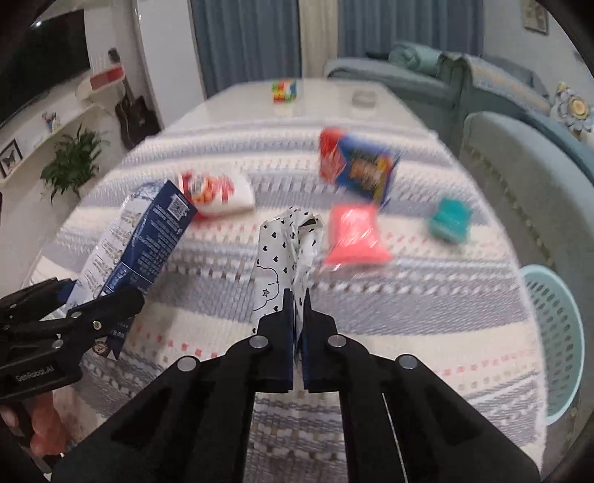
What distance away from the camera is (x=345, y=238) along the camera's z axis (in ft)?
0.578

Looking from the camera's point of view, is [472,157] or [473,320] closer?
[473,320]

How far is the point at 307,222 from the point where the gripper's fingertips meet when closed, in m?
0.049

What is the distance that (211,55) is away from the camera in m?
1.565

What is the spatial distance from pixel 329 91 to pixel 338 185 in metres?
0.576

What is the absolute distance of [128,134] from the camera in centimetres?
136.3

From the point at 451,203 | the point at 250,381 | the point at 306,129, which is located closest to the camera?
the point at 250,381

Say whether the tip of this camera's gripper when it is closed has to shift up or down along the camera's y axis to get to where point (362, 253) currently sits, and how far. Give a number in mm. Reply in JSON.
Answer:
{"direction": "up", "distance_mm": 27}

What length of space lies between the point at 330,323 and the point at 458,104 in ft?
4.413

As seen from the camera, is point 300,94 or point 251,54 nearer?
point 300,94

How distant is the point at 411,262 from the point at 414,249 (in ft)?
0.052

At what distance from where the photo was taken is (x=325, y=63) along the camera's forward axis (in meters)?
1.646

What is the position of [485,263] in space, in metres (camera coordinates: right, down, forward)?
(0.190, 0.022, 0.172)

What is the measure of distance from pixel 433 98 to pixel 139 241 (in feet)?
4.388

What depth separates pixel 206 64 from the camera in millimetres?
1627

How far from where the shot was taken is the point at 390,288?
16.9 centimetres

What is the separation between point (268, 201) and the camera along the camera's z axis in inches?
9.78

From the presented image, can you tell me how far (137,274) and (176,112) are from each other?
2.102 metres

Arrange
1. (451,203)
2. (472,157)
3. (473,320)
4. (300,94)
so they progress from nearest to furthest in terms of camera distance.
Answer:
(473,320), (451,203), (300,94), (472,157)

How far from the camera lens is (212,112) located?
56.1 centimetres

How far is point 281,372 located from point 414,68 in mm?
1581

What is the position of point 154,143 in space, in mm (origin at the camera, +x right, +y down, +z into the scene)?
(-346, -240, 442)

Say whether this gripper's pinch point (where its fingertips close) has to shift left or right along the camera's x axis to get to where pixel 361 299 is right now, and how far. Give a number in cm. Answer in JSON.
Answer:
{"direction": "right", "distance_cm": 4.8}

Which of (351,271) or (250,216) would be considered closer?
(351,271)

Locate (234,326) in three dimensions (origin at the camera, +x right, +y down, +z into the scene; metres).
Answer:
(-0.046, 0.062, 0.157)

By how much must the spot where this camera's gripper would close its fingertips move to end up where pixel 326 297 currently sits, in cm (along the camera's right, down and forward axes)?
(2.2, 0.5, 3.9)

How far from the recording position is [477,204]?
0.230 m
